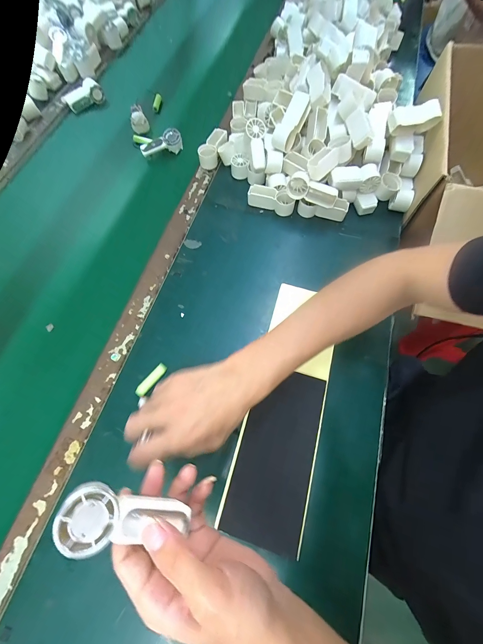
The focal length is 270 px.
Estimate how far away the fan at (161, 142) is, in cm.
61.5
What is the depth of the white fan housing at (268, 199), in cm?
52.5
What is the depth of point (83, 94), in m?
0.688
